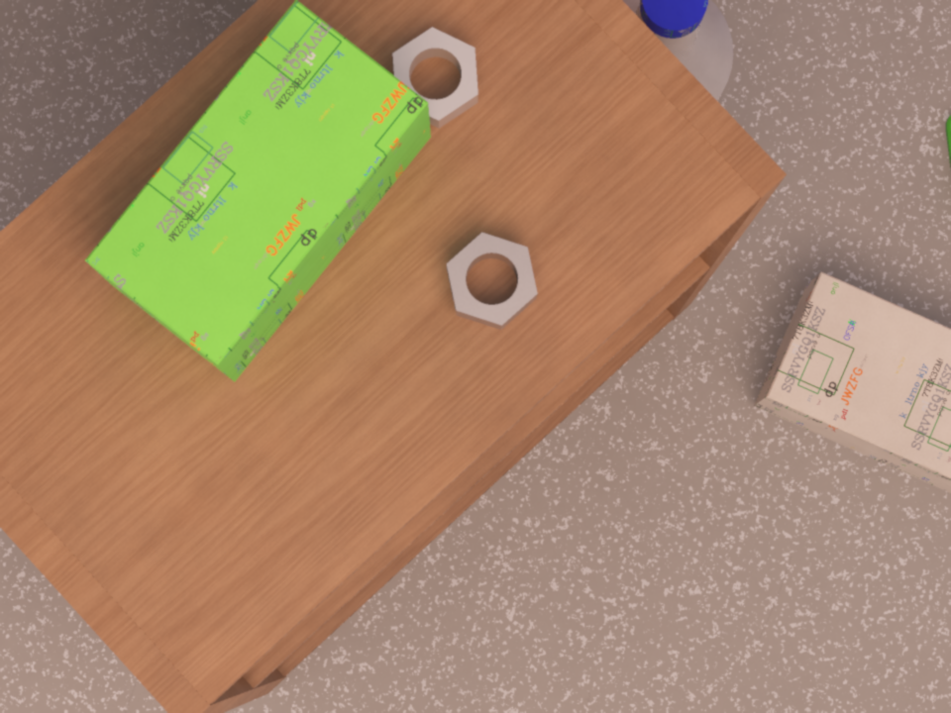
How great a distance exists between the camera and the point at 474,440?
1.015 m

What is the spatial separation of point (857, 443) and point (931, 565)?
0.089 meters

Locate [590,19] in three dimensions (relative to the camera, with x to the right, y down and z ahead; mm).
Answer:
(46, -134, 1031)

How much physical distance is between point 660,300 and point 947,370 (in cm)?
23.2

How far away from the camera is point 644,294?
1.021 meters

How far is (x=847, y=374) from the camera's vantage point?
1.391 metres

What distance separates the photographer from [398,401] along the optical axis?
40.01 inches

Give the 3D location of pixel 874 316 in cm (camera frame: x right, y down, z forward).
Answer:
(21.4, -2.2, 139.4)

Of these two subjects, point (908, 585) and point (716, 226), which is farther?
point (908, 585)

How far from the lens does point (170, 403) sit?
1016 mm

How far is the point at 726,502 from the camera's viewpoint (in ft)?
4.752

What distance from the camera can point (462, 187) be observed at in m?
1.025

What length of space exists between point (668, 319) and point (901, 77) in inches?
7.65

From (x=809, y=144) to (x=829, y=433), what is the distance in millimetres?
168

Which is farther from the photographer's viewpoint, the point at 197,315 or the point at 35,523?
the point at 35,523

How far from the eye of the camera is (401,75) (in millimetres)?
1011

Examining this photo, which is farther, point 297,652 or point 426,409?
point 297,652

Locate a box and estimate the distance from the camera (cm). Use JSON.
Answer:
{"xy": [264, 190], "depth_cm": 95.1}
